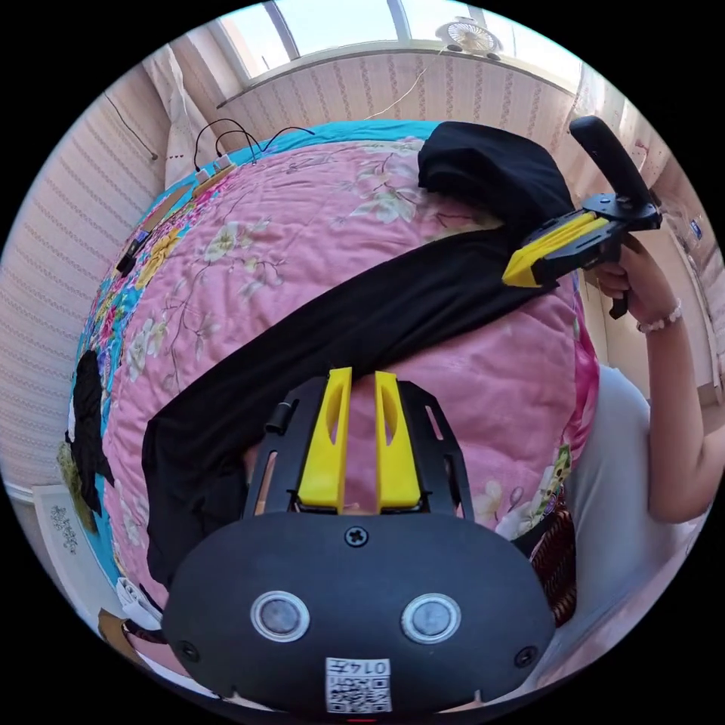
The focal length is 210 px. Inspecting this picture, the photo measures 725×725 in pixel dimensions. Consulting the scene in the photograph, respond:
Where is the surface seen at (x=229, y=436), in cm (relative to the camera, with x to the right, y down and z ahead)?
(-17.3, 8.5, 23.0)

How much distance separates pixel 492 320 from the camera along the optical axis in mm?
213

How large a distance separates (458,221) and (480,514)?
1.283 ft

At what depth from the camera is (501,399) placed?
0.618 feet

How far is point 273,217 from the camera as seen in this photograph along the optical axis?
0.334 meters

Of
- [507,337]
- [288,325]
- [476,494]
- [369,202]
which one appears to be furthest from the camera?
[369,202]

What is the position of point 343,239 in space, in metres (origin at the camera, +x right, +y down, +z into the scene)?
(-0.033, -0.198, 0.284)

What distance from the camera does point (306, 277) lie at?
10.95 inches

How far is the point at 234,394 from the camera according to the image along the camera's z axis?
242mm

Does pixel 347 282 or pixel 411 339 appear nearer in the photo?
pixel 411 339

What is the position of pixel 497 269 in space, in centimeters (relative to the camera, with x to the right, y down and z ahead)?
(17.4, -13.4, 23.0)

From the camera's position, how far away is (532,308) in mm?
214

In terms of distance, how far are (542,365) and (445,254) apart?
18.4 centimetres

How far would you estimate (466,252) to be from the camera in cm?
24.0

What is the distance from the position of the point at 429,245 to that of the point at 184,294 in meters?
0.451

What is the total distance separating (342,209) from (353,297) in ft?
0.680

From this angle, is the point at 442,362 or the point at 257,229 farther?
the point at 257,229

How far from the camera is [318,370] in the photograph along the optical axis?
0.747 feet

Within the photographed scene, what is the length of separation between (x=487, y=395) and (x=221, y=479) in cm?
33.5

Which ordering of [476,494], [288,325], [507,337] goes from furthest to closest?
[288,325] → [507,337] → [476,494]

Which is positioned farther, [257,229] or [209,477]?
[257,229]

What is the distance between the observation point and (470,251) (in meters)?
0.240

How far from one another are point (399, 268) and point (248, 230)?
0.330 metres
